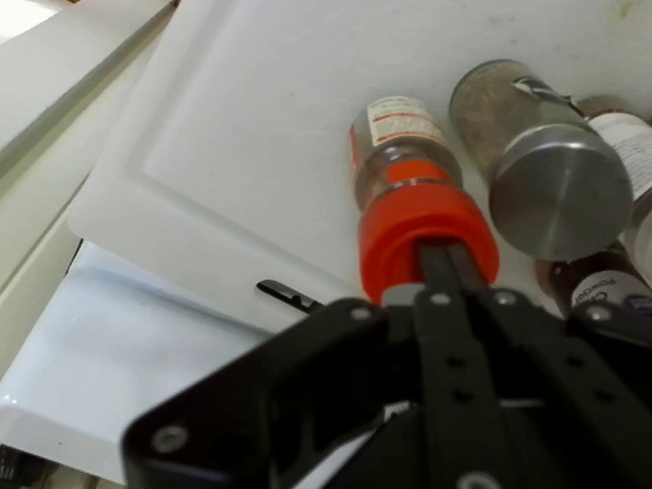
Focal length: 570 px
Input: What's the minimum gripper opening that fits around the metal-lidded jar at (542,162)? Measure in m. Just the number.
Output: 0.037
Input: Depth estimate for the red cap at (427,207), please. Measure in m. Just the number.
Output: 0.168
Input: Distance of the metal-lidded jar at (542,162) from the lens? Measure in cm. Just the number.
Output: 17.7
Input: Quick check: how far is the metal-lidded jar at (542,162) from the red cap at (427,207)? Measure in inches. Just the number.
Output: 1.6
